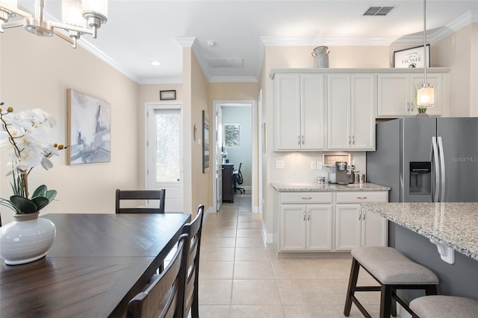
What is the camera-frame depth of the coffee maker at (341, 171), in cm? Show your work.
Opposite edges: (341, 161), (342, 184)
Actual size across the line of sight: about 30.7 cm
Apparent size = sqrt((342 - 341)^2 + (184 - 161)^2) = 23 px
Focal length: about 240 px
Distance from the camera = focal length * actual size / apparent size = 240 * 30.7 / 23 = 320.3 cm
